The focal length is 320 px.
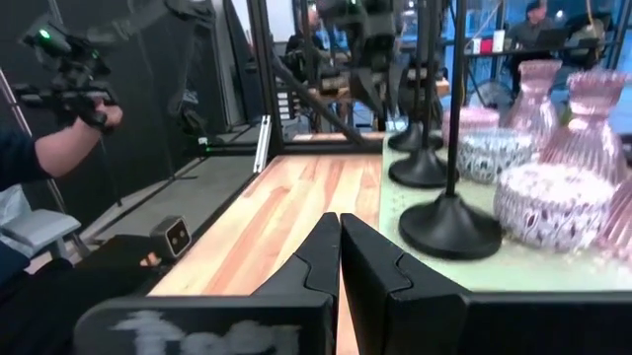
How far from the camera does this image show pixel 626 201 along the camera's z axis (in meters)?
0.20

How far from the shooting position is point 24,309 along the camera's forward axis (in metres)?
0.58

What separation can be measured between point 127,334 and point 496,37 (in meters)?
4.21

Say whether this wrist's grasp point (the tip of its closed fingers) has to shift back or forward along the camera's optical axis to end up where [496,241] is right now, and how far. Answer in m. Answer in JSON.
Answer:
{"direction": "forward", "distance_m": 0.098}

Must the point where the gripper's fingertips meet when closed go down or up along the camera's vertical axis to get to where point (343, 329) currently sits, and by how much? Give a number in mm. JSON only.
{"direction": "down", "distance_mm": 138}

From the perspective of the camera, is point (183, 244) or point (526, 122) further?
point (183, 244)

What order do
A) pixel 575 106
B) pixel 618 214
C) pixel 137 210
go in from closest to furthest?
pixel 618 214
pixel 575 106
pixel 137 210

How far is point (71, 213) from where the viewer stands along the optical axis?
2276 mm

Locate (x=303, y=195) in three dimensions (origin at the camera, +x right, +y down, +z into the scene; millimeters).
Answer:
(-21, 37, 617)

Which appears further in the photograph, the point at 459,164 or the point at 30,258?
the point at 30,258

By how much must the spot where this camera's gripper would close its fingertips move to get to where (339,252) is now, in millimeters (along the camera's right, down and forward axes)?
(-5, 0, -31)

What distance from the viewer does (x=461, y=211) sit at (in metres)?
0.21

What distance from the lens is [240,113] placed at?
389.9 centimetres

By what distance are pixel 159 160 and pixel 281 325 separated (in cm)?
338.4

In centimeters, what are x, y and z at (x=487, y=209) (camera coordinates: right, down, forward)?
(13.8, 2.6, 25.6)

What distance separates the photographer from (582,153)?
0.26 meters

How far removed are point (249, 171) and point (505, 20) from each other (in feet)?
13.01

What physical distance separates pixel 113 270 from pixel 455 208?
70.4 cm

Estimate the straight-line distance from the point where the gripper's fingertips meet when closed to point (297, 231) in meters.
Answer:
0.40

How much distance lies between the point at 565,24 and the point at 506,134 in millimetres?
4267

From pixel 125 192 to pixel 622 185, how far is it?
3124 millimetres

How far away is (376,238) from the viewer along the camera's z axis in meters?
0.09

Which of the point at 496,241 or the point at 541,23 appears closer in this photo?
the point at 496,241

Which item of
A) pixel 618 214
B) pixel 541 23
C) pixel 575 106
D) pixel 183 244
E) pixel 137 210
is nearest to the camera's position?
pixel 618 214

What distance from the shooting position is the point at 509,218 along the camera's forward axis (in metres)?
0.21

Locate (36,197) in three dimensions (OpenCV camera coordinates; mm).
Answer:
(-1786, 136, 2035)

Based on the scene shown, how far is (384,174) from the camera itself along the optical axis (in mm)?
338
